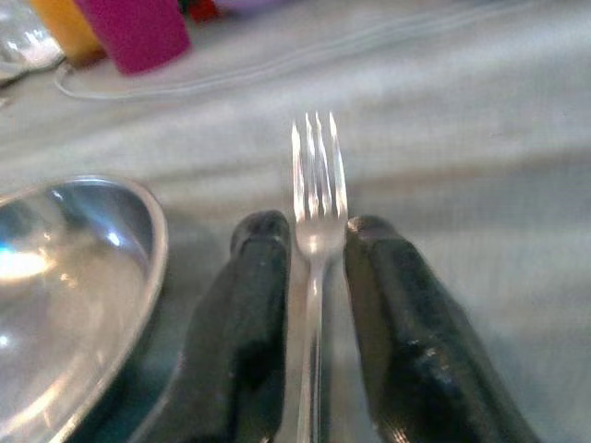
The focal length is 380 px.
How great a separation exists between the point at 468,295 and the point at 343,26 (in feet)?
0.964

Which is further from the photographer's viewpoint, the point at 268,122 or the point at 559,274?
the point at 268,122

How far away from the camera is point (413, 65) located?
0.813 feet

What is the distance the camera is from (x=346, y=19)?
0.351 meters

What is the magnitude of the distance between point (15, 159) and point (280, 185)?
0.847 ft

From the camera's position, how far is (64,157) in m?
0.288

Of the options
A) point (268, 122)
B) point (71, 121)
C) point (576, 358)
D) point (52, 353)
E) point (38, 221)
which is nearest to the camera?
point (576, 358)

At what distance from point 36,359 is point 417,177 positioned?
0.564 feet

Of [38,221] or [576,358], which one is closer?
[576,358]

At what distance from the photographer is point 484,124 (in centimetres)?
18.2

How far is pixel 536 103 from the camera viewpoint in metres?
0.183

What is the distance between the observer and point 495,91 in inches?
7.91

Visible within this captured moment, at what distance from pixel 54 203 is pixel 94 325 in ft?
0.231

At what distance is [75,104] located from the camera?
15.02 inches

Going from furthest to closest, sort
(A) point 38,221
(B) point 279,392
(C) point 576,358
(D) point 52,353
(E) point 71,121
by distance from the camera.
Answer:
(E) point 71,121
(A) point 38,221
(D) point 52,353
(C) point 576,358
(B) point 279,392

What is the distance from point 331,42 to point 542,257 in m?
0.256

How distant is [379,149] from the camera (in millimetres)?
188

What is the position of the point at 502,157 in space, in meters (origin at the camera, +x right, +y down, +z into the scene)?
(0.090, -0.025, 0.162)

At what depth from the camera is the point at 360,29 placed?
321mm

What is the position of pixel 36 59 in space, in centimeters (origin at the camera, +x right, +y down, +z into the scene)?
(-37.6, -22.5, 54.4)

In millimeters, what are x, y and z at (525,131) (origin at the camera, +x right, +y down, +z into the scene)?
(105, -38, 170)

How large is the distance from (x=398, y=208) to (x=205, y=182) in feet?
0.352

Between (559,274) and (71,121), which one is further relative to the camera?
(71,121)
